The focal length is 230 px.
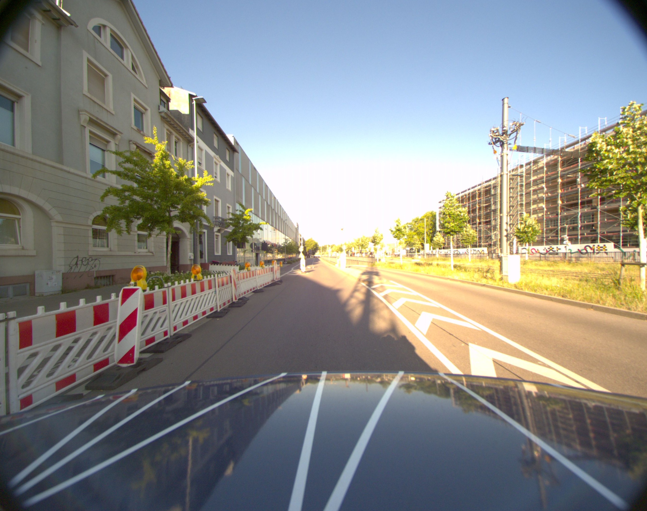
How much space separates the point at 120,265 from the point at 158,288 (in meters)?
4.93

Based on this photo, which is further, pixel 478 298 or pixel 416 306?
pixel 478 298

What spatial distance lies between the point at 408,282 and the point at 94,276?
15.8m

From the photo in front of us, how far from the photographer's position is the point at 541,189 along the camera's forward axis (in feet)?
149

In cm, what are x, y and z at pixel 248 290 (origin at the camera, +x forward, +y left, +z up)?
(928, 310, -133)

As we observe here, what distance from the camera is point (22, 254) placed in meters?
8.09

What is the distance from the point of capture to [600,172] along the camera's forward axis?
7.09m

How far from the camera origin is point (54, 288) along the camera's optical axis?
28.7 ft

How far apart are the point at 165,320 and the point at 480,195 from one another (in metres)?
86.4

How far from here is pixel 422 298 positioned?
322 inches

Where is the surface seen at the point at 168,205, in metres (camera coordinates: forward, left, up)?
(9.31, 6.40, 2.16)

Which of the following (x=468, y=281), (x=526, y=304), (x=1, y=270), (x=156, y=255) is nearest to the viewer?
(x=526, y=304)

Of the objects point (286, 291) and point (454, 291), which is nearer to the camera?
point (454, 291)

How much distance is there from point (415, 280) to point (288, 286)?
7.69 metres

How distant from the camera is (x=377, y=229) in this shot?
1446 inches

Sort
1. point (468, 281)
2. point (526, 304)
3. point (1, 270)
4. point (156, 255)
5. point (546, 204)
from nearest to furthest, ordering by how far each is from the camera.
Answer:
point (526, 304)
point (1, 270)
point (468, 281)
point (156, 255)
point (546, 204)

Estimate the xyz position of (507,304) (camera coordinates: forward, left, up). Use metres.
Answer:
(7.06, -5.69, -1.42)

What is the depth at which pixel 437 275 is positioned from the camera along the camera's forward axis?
50.9 ft

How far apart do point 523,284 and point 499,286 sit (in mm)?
817

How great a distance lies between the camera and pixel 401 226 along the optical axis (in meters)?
26.2

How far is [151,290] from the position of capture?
9.01 meters

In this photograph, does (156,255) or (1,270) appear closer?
(1,270)

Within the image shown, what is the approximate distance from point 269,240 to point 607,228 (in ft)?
192
